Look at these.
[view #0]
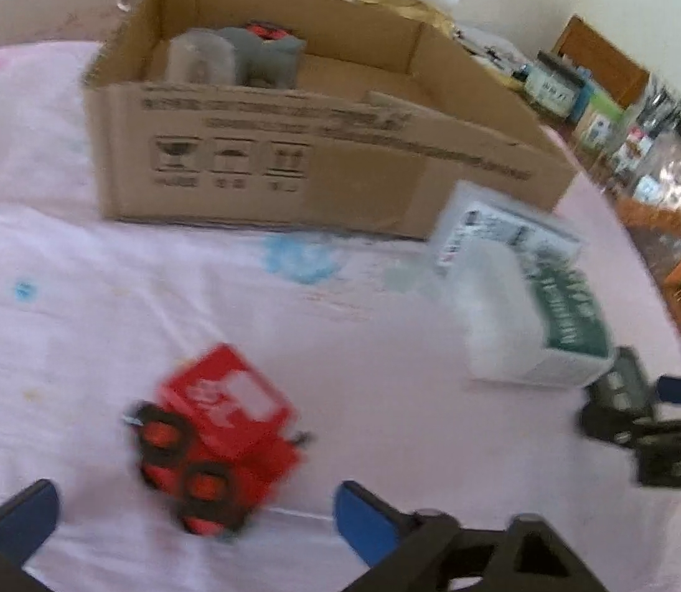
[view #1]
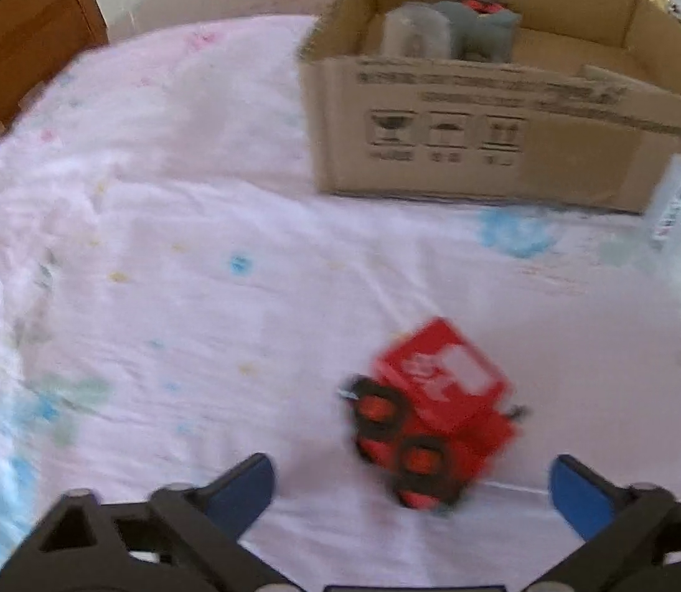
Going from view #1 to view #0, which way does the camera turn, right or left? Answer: Right
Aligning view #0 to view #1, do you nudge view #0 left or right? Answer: Right
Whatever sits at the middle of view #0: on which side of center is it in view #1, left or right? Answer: Right
